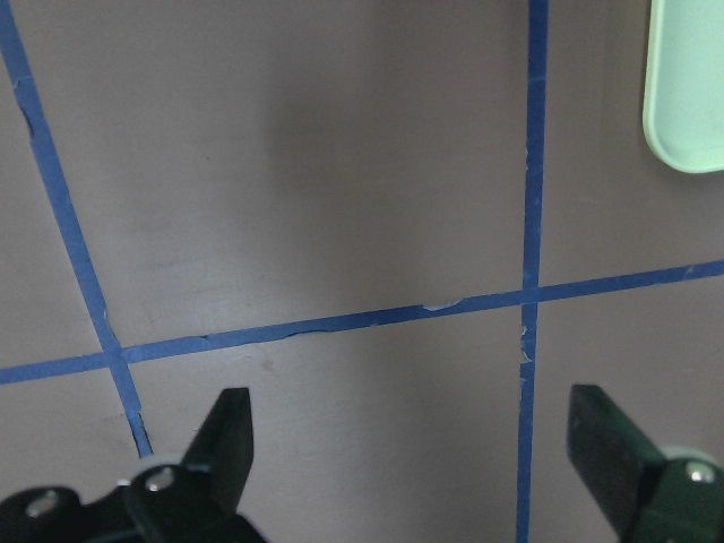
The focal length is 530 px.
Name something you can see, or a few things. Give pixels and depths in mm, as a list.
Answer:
- tray (689, 92): 275 mm

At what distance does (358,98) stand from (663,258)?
0.20 m

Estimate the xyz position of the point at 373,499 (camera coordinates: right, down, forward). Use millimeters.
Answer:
(2, 154, 355)

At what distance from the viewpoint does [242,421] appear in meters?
0.14

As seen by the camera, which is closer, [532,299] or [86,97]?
[86,97]

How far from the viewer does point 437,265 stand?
0.30 m

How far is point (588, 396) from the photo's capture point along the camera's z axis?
13.3 cm

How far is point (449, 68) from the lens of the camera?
0.26 metres

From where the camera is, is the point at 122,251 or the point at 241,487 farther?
the point at 122,251

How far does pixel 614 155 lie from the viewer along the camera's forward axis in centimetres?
28.5

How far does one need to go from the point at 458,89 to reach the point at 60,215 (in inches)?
8.09

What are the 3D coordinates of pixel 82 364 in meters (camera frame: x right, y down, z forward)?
(-0.160, 0.053, 0.291)

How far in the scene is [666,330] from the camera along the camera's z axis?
334 mm

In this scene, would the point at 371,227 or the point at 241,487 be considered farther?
the point at 371,227

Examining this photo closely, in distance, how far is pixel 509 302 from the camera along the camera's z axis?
1.020ft

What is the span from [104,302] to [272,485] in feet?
0.51

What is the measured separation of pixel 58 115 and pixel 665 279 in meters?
0.34

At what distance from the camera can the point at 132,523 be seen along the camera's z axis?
0.294ft
